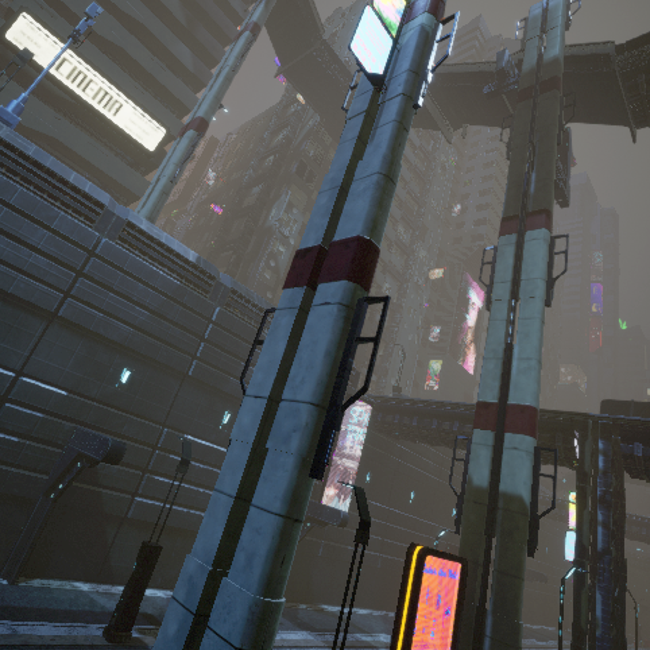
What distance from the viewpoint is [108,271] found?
17344 millimetres

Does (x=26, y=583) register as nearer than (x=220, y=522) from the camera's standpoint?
No

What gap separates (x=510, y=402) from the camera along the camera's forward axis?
54.0 feet

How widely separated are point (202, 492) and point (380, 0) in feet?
65.9

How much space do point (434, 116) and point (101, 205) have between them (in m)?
27.8

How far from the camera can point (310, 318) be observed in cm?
880

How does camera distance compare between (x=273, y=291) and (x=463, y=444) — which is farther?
(x=273, y=291)

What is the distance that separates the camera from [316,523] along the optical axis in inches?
892

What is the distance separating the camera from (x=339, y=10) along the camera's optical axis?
183ft

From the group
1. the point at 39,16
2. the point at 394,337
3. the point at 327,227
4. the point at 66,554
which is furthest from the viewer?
the point at 394,337

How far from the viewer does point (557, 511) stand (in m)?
46.8

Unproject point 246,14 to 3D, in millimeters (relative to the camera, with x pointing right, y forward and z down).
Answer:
(-7290, 37468, -28754)

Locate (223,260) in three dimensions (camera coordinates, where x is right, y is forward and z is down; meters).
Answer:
(-9.91, 41.40, -6.34)

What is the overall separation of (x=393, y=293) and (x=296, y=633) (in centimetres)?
4015

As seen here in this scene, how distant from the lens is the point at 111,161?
93.9ft

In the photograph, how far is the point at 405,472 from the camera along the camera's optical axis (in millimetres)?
32046

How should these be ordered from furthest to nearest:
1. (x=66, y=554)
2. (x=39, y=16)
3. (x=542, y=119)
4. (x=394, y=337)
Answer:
(x=394, y=337), (x=39, y=16), (x=542, y=119), (x=66, y=554)

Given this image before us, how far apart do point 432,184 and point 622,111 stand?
132 feet

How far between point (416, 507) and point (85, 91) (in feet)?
122

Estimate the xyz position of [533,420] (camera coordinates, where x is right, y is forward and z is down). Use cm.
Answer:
(742, 1584, 332)

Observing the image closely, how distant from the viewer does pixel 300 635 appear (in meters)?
19.0

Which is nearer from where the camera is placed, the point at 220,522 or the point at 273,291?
the point at 220,522

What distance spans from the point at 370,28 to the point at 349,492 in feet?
79.4
